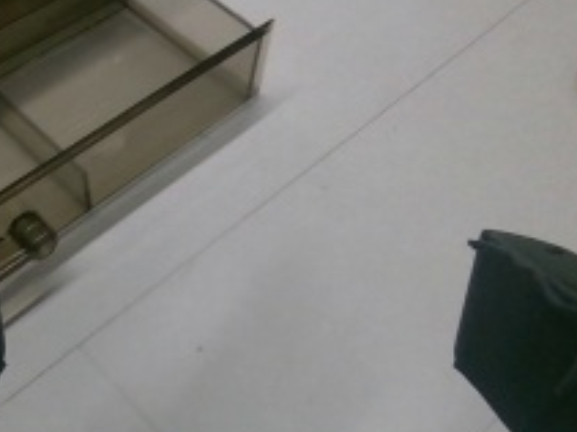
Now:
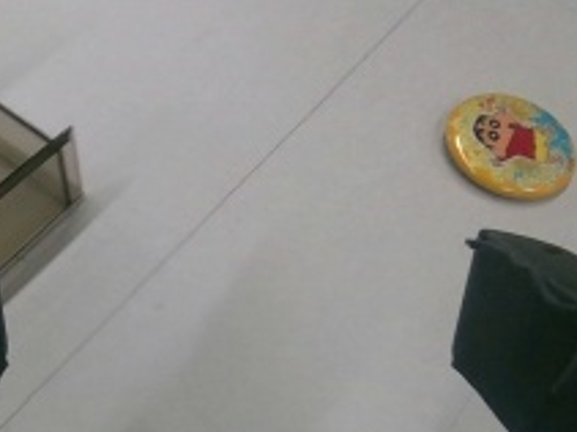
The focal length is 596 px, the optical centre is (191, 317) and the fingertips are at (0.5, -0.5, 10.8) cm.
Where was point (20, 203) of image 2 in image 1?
[201, 92]
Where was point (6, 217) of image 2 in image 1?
[182, 107]
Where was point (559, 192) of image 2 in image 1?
out of view
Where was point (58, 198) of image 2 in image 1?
[239, 91]
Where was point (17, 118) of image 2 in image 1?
[225, 9]
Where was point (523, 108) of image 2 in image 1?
out of view
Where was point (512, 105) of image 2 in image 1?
out of view
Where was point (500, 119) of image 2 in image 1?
out of view
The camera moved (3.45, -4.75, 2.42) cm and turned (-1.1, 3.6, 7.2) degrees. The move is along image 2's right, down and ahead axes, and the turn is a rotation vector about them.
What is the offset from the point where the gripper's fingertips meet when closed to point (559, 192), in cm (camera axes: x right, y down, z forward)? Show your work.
In image 1: out of view, so can't triangulate
Depth ~ 19.3 cm
Right of the camera = (x - centre x) * depth / focal length = (559 - 191) * 19.3 / 596 = 11.9 cm
Down from the camera = (y - centre y) * depth / focal length = (192 - 317) * 19.3 / 596 = -4.0 cm
Offset = (right, down, depth) - fingertips = (11.9, -4.0, 19.3) - (0.5, -0.5, 10.8) = (11.4, -3.5, 8.5) cm
Would the fingertips close on that exact spot? no
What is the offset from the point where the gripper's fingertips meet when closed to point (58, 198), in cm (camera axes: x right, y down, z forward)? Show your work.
In image 1: (239, 91)
Lens distortion: small
Without the rotation = (239, 91) rotated by (1.1, -3.6, -7.2) degrees = (172, 76)
Shift in y = 76 - 198 = -122 px
Pixels from centre = 76 - 317 = -241 px
Depth = (focal length * move down - pixels from centre * move ahead) / shift = (596 * (-4.75) - (-241) * 2.42) / (-122) = (-2831 - (-583.22)) / (-122) = -2247.78 / (-122) = 18.4 cm
Right of the camera = (x - centre x) * depth / focal length = (58 - 191) * 18.4 / 596 = -4.1 cm
Down from the camera = (y - centre y) * depth / focal length = (198 - 317) * 18.4 / 596 = -3.7 cm
Offset = (right, down, depth) - fingertips = (-4.1, -3.7, 18.4) - (0.5, -0.5, 10.8) = (-4.6, -3.2, 7.6) cm
Would the fingertips close on that exact spot? no
